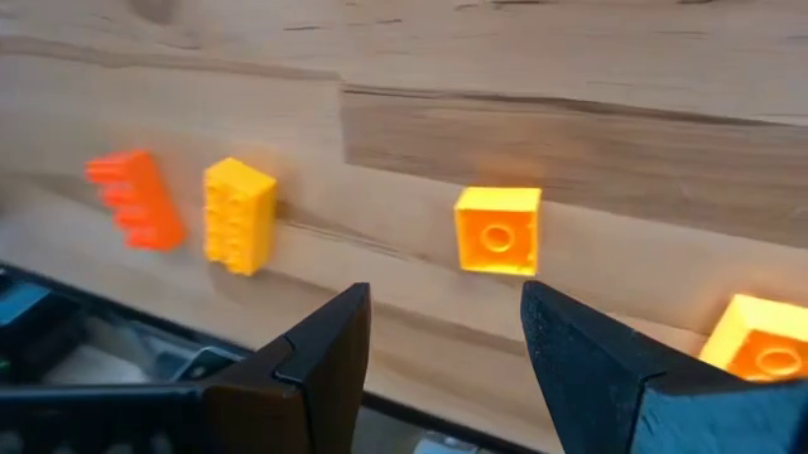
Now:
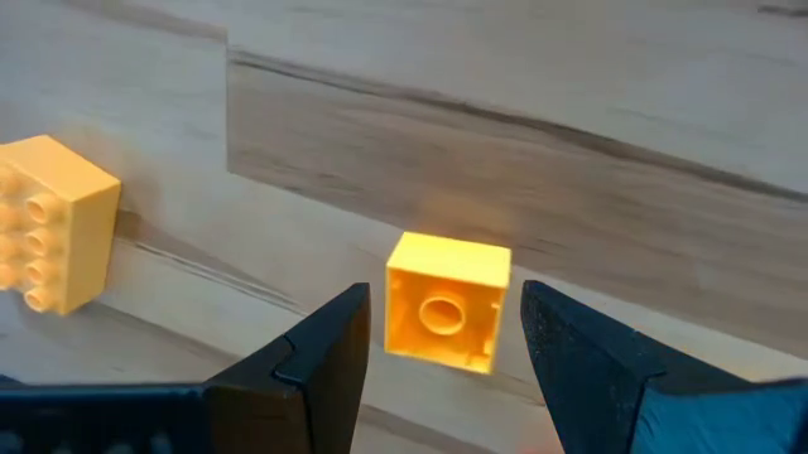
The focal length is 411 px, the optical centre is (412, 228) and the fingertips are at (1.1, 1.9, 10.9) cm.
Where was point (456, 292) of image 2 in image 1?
[504, 220]
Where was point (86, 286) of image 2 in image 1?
[260, 255]
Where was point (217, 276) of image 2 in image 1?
[342, 238]
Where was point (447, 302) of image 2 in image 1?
[499, 228]
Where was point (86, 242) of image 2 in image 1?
[260, 224]
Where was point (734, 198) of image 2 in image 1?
[696, 130]
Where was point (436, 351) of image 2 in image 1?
[496, 264]
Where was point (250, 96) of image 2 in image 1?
[356, 112]
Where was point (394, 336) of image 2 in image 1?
[466, 257]
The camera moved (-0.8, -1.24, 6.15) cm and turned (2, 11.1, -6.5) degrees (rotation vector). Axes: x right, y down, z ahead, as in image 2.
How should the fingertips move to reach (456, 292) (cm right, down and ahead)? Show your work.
Same point in image 1: (504, 220)
Lens distortion: small
Without the rotation = (504, 220) rotated by (-2, -11.1, 6.5) degrees = (423, 240)
Parallax in y = 240 - 292 = -52 px
Pixels from centre = 240 - 228 = 12 px
Depth = (focal length * move down - pixels from centre * move ahead) / parallax = (411 * (-1.24) - 12 * 6.15) / (-52) = (-509.64 - 73.8) / (-52) = -583.44 / (-52) = 11.2 cm
Right of the camera = (x - centre x) * depth / focal length = (456 - 412) * 11.2 / 411 = 1.2 cm
Down from the camera = (y - centre y) * depth / focal length = (292 - 228) * 11.2 / 411 = 1.7 cm
From the fingertips = (right, down, depth) - fingertips = (1.2, 1.7, 11.2) - (1.1, 1.9, 10.9) = (0.1, -0.2, 0.3) cm
Would the fingertips close on that exact spot? yes
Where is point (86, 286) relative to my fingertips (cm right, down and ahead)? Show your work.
Same point in image 1: (260, 255)
Lens distortion: small
Without the rotation = (260, 255) rotated by (-2, -11.1, 6.5) degrees = (158, 249)
Parallax in x = 158 - 86 = 72 px
Pixels from centre = 158 - 412 = -254 px
Depth = (focal length * move right - pixels from centre * move ahead) / parallax = (411 * (-0.8) - (-254) * 6.15) / 72 = (-328.8 - (-1562.1)) / 72 = 1233.3 / 72 = 17.1 cm
Right of the camera: about -13.8 cm
Down from the camera: about 2.5 cm
From the fingertips = (right, down, depth) - fingertips = (-13.8, 2.5, 17.1) - (1.1, 1.9, 10.9) = (-14.9, 0.6, 6.2) cm
Would the fingertips close on that exact spot? no
